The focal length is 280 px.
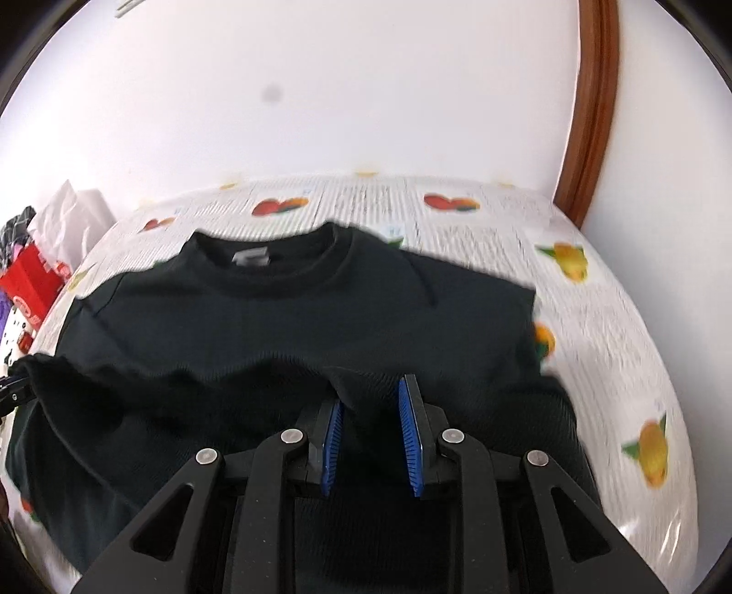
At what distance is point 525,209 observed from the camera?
1.213 ft

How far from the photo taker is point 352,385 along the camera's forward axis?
108 millimetres

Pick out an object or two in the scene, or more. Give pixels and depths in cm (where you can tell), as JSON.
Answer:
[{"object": "red box", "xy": [30, 279]}, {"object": "plain white wall", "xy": [320, 92], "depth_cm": 33.4}, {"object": "black sweatshirt", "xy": [298, 311], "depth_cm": 21.1}]

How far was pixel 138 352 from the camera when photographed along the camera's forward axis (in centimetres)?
18.4

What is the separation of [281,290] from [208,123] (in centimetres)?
39.1

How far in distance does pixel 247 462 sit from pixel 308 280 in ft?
0.574

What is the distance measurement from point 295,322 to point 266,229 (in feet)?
0.612

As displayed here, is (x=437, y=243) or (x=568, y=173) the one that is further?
(x=568, y=173)

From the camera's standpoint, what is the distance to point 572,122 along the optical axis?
321 millimetres

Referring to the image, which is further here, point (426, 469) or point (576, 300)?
point (576, 300)

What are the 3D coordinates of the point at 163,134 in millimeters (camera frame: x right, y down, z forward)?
(-386, -331, 341)

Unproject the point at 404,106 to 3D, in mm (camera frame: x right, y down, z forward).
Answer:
(52, -319, 354)

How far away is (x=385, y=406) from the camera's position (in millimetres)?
114

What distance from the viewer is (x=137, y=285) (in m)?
0.232

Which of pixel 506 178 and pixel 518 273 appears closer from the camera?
pixel 518 273

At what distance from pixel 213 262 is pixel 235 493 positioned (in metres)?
0.253

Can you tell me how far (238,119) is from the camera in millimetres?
354

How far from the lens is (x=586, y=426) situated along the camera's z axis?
159mm
